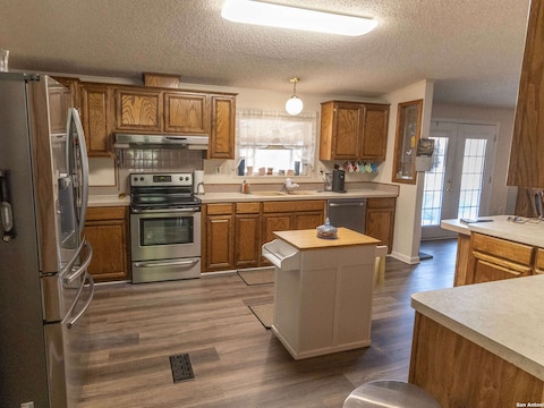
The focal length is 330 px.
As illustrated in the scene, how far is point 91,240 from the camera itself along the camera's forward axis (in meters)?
3.28

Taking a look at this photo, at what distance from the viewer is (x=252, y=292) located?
3462 mm

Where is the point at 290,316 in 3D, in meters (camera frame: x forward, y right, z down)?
(2.41, 0.13, 0.81)

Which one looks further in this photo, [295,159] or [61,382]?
[295,159]

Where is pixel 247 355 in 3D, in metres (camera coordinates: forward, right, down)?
(2.38, -0.18, 1.09)

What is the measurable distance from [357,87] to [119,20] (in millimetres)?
3250

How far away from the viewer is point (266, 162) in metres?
4.80

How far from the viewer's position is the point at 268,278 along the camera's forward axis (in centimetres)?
390

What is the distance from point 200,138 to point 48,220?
8.16ft

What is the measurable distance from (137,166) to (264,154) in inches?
70.0

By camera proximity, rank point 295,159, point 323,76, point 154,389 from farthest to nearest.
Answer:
point 295,159 > point 323,76 > point 154,389

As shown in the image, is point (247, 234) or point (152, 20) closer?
point (152, 20)

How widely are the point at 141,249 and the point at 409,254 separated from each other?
351 centimetres

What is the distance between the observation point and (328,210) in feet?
14.6

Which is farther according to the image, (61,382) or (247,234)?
(247,234)

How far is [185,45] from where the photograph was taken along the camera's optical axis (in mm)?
2819

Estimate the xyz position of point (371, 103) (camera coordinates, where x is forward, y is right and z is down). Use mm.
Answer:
(4855, 1376, -1417)

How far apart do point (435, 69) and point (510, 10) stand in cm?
146

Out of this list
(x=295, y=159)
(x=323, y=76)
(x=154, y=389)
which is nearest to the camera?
(x=154, y=389)

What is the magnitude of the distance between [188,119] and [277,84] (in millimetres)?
1280

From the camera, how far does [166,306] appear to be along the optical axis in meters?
3.04

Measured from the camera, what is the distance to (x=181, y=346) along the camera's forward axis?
242 centimetres

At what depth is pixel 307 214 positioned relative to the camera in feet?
14.3
